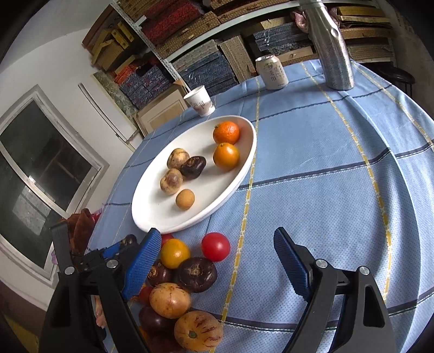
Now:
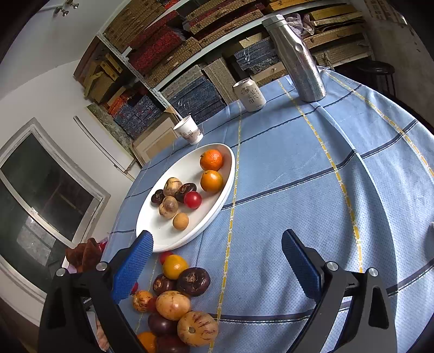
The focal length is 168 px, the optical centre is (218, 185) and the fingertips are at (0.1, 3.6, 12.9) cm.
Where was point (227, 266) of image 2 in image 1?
[239, 260]
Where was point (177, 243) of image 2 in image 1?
[180, 227]
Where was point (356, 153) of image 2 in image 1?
[391, 152]
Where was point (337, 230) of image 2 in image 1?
[368, 233]
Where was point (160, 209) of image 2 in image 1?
[162, 183]
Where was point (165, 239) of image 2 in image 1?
[165, 218]
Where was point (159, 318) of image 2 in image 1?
[153, 313]
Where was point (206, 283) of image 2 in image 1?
[212, 278]
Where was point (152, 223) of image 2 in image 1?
[150, 198]
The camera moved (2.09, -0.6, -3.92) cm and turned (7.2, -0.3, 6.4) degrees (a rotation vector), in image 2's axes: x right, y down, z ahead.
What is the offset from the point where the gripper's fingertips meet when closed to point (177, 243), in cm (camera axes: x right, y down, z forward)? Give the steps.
In image 1: (180, 227)
Lens distortion: too large to triangulate
Depth by eye ≈ 21.4 cm
Right of the camera ≈ -5.5 cm
Down from the camera ≈ 8.0 cm
From the fingertips = (right, down, depth) − fingertips = (-5.5, 8.0, 21.4) − (0.1, 3.6, 12.9) = (-5.6, 4.4, 8.5) cm
Between the fingers? no
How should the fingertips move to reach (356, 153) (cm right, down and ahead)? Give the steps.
In image 1: (391, 152)
Lens distortion: too large to triangulate
Depth by eye ≈ 15.2 cm
Right of the camera ≈ 17.2 cm
Down from the camera ≈ -3.9 cm
From the fingertips = (right, down, depth) − fingertips = (17.2, -3.9, 15.2) − (0.1, 3.6, 12.9) = (17.1, -7.5, 2.3) cm
Between the fingers? no
